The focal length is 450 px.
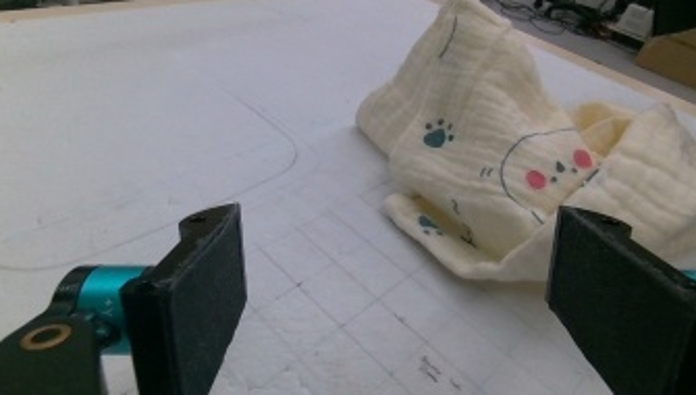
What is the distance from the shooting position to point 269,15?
393 millimetres

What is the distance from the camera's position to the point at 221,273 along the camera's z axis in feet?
0.277

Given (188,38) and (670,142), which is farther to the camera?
(188,38)

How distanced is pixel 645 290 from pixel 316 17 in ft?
1.283

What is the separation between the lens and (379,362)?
15.1cm

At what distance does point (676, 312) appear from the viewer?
0.206 ft

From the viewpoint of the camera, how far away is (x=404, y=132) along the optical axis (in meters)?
0.230

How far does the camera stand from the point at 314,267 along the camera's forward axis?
0.591 feet

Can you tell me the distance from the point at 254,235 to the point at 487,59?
127 millimetres

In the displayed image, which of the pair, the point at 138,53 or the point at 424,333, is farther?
the point at 138,53

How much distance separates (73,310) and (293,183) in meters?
0.149

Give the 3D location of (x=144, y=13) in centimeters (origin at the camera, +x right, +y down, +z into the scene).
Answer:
(-15.7, -14.1, 35.2)

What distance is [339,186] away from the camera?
0.224 metres

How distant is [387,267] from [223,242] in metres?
0.110

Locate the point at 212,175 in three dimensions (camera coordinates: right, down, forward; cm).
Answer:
(-6.4, -1.0, 21.4)

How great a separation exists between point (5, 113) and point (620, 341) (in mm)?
272

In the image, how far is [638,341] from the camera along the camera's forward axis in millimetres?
70

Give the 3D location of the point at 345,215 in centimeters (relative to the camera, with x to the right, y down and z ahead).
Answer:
(-0.1, 0.8, 20.8)

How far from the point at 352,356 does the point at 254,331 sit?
0.113 feet

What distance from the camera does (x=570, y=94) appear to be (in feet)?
1.216

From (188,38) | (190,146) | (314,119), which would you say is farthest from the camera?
(188,38)

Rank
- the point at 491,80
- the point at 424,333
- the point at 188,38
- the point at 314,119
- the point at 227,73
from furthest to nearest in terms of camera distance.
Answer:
the point at 188,38 > the point at 227,73 > the point at 314,119 > the point at 491,80 > the point at 424,333

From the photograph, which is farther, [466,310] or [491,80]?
[491,80]
